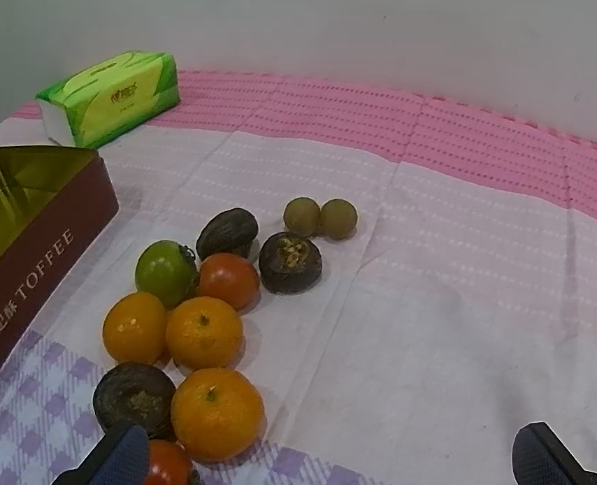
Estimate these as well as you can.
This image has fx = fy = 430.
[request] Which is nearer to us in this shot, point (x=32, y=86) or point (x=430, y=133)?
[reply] point (x=430, y=133)
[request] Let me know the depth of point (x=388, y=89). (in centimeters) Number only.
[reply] 45.0
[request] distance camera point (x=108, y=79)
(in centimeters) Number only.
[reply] 38.7
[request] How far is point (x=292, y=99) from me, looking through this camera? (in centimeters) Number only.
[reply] 45.0
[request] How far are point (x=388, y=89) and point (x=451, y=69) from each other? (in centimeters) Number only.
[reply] 7.3
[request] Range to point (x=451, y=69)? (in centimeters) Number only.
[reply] 41.4
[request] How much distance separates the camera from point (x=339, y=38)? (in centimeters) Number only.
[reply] 44.5
